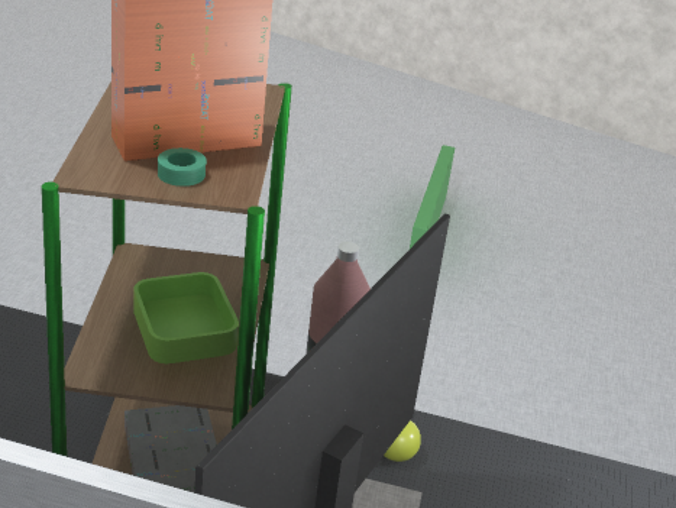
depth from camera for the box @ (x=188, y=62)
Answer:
~115 cm.
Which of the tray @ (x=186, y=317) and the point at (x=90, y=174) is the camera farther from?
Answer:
The tray @ (x=186, y=317).
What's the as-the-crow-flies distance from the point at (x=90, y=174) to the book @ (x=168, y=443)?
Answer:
~55 cm.
